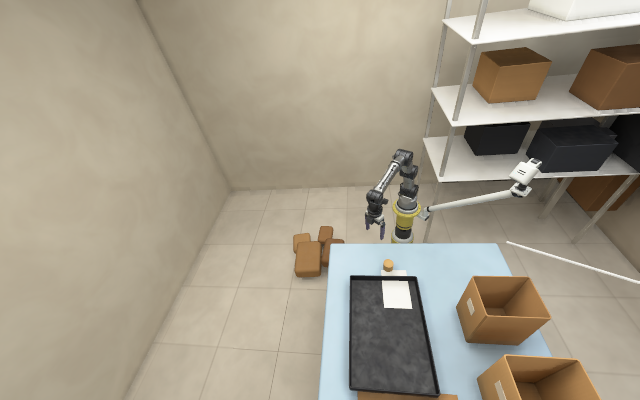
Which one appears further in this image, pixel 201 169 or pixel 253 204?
pixel 253 204

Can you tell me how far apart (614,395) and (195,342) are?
2823 mm

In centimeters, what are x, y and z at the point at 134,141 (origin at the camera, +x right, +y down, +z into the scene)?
(-145.5, -45.9, 198.9)

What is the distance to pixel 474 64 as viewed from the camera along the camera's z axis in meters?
2.127

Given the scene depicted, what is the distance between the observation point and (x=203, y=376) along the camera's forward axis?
187.6 centimetres

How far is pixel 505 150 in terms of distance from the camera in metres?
1.926

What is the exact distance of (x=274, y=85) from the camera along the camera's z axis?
2.405 m

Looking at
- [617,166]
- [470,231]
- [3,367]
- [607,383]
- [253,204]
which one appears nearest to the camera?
[3,367]

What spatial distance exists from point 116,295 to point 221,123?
1.814 metres

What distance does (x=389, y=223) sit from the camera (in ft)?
8.797

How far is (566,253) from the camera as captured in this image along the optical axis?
86.09 inches

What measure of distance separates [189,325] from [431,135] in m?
2.886

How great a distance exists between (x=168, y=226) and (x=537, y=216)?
11.582 ft

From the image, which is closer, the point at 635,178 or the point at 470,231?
the point at 635,178

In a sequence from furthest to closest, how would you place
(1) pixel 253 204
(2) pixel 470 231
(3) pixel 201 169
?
(1) pixel 253 204
(3) pixel 201 169
(2) pixel 470 231

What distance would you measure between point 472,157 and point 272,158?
6.674 ft

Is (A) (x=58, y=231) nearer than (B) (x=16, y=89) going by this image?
No

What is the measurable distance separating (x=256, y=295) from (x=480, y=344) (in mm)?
1743

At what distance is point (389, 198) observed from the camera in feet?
9.672

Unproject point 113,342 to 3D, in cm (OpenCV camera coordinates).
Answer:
(-144.5, 99.7, 177.4)

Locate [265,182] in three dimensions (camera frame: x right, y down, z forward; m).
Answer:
(-0.704, -0.226, 3.276)

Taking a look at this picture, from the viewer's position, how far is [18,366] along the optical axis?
128.6 centimetres

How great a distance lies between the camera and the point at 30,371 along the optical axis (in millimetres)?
1331
